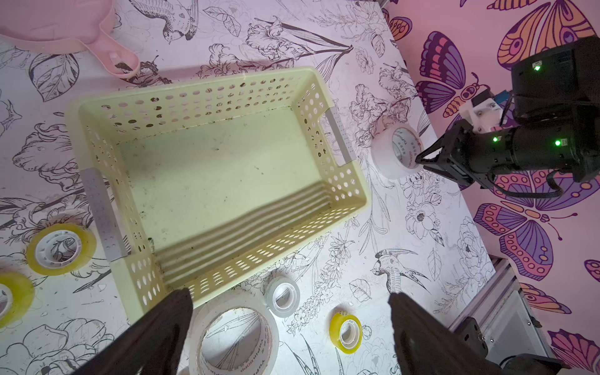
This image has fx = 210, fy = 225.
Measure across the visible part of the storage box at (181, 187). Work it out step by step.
Actual span ≈ 28.6 cm
Edges: (93, 215), (344, 137)
Span in pixels = √((344 − 93)² + (215 − 137)²) = 263 px
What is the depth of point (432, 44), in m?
0.507
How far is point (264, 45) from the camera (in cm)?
38.4
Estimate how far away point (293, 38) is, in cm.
41.4
